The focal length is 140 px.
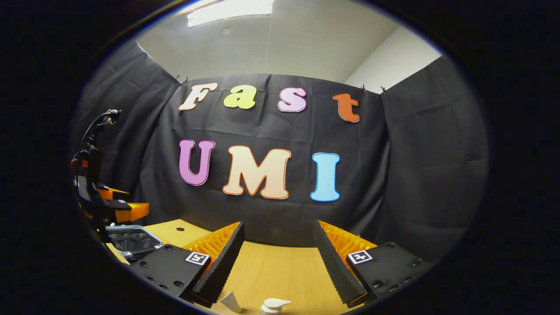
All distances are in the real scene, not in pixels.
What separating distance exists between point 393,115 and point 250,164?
1180 millimetres

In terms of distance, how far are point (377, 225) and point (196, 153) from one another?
1405 millimetres

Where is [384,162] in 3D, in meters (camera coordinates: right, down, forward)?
(0.770, 0.010, 0.826)

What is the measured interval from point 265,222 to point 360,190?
2.069ft

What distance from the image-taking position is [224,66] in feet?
6.908

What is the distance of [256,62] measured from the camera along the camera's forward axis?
80.97 inches

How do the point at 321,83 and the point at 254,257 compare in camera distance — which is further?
the point at 321,83

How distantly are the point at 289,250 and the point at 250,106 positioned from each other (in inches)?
42.89

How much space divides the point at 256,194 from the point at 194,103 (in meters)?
0.952

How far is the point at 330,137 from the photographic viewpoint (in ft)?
2.820

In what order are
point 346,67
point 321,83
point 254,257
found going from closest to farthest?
point 254,257, point 321,83, point 346,67

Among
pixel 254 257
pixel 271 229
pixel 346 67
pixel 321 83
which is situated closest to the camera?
pixel 254 257

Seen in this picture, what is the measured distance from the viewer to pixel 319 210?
0.733 m

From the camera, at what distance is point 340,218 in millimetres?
735

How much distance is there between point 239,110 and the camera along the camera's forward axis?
89.7 cm

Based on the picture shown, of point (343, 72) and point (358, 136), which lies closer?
point (358, 136)

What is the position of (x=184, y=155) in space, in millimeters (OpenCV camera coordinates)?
(-649, -41, 781)

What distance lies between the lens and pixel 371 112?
2.995 ft

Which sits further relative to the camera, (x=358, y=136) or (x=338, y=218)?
(x=358, y=136)

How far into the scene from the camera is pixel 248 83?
3.202ft

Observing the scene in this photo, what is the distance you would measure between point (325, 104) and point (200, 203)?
115.0cm

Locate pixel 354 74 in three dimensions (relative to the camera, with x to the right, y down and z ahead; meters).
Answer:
(1.420, -1.880, 1.907)

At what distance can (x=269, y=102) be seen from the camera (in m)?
0.924
